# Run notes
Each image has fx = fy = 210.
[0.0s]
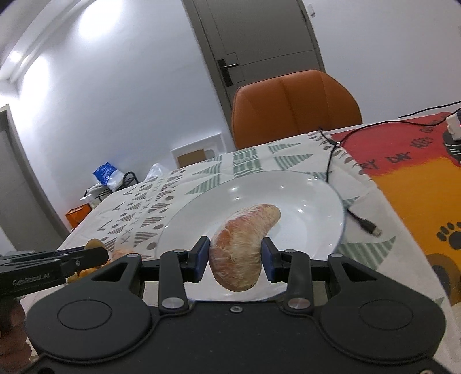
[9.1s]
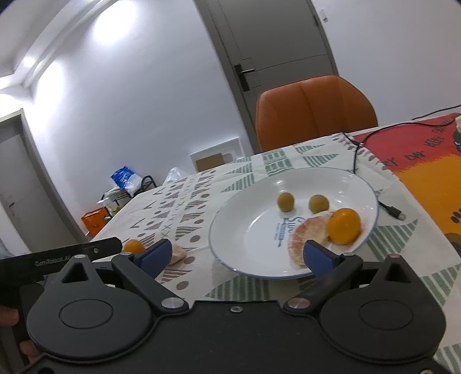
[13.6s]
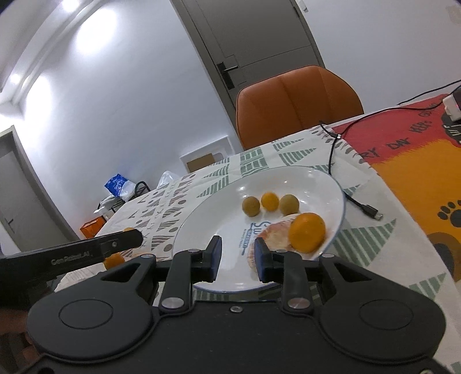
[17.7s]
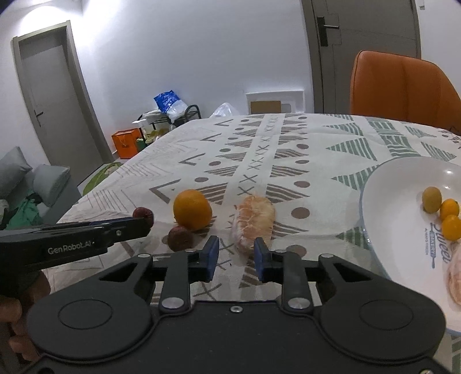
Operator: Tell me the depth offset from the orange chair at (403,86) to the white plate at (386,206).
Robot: -12.6in
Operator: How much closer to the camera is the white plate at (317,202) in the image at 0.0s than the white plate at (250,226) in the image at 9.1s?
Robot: 2.6in
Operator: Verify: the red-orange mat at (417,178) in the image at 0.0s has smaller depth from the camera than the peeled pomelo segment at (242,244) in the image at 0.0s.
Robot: no
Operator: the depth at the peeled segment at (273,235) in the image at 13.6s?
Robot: 8.6in
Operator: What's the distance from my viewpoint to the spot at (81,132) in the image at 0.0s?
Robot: 67.1in
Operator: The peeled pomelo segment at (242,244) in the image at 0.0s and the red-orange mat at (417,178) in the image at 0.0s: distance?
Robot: 11.3in
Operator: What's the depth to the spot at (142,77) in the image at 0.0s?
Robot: 58.7in
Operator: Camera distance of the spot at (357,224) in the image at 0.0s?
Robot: 8.1in
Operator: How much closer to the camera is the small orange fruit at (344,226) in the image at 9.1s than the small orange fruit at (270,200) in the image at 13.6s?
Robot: 3.2in
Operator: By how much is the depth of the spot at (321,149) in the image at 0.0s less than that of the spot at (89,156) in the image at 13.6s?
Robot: 57.7in
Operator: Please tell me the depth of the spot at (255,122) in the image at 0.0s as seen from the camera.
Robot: 27.7in
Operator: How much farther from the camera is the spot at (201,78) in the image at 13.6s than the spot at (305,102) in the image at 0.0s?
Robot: 31.7in
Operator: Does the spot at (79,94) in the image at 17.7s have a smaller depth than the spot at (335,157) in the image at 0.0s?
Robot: no
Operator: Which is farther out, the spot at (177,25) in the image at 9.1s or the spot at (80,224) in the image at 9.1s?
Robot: the spot at (80,224) in the image at 9.1s
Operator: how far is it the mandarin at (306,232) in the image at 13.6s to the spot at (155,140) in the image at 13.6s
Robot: 72.4in
